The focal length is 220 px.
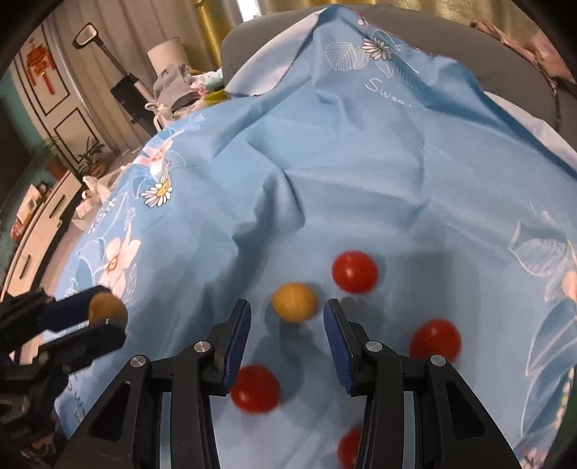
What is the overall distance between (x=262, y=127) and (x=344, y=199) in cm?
18.2

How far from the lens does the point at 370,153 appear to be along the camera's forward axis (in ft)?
0.545

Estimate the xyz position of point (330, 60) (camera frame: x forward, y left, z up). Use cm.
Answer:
(26.5, -7.0, 30.8)

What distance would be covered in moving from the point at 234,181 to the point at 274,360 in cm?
14.3

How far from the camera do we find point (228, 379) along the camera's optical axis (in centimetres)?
6.7

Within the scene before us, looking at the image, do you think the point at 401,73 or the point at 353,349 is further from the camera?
the point at 401,73

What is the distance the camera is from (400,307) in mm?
125

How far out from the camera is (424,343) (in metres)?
0.092

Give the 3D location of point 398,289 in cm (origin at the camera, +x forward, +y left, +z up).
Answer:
(13.1, -7.3, -2.7)

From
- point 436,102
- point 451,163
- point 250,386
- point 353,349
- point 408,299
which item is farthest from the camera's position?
point 436,102

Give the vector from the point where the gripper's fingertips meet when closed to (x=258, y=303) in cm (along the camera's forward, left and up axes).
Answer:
(1.6, 2.1, -0.1)

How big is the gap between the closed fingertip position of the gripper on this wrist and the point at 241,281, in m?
0.037

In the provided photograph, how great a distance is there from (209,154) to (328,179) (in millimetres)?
174

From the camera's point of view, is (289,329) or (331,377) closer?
(331,377)

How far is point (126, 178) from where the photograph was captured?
0.259 m

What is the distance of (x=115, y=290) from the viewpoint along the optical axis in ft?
0.569

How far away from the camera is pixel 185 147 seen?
0.254 m

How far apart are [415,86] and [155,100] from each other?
2.017 ft

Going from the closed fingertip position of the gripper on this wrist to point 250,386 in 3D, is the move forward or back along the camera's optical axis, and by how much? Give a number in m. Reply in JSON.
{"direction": "back", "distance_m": 0.031}

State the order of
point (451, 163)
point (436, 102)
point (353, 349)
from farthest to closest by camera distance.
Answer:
point (436, 102) → point (451, 163) → point (353, 349)

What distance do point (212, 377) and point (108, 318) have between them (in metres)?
0.065

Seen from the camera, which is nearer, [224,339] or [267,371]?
[224,339]

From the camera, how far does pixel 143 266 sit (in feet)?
0.591

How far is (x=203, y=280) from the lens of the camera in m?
0.128

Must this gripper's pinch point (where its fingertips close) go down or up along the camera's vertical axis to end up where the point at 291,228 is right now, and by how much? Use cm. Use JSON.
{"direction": "up", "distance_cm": 5.1}

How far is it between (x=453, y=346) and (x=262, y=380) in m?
0.103

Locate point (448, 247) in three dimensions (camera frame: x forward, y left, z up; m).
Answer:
(0.127, -0.113, 0.000)
